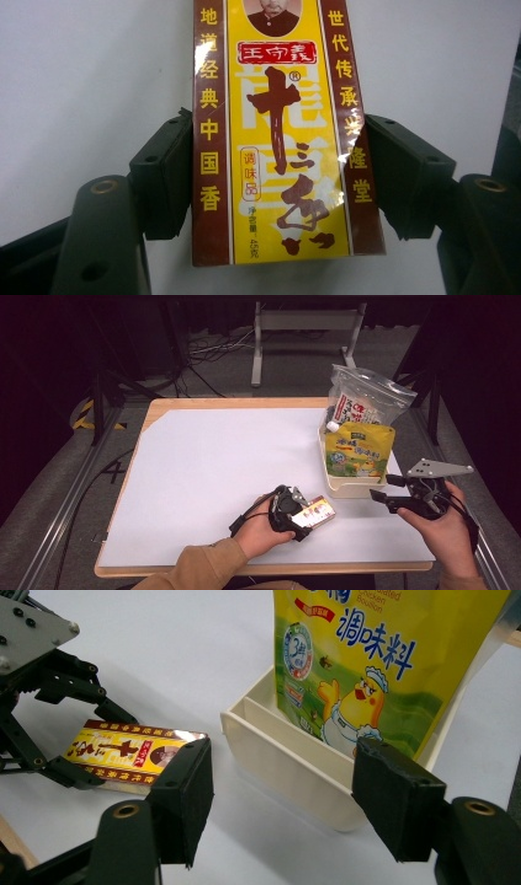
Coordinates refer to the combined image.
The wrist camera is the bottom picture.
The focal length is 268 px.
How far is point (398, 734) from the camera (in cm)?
15.0
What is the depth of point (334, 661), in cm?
17.2
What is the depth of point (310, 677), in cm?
20.0
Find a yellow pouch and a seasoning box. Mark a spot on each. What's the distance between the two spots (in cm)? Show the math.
Yellow pouch: pixel (369, 658), depth ≈ 14.8 cm
Seasoning box: pixel (131, 751), depth ≈ 23.5 cm
Difference across the image ≈ 18.3 cm
Depth difference = 23.5 - 14.8 = 8.7 cm
Total distance = sqrt(difference across the image^2 + depth difference^2) = sqrt(18.3^2 + 8.7^2) = 20.3 cm
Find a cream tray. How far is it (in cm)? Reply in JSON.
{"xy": [289, 775], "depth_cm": 17.9}
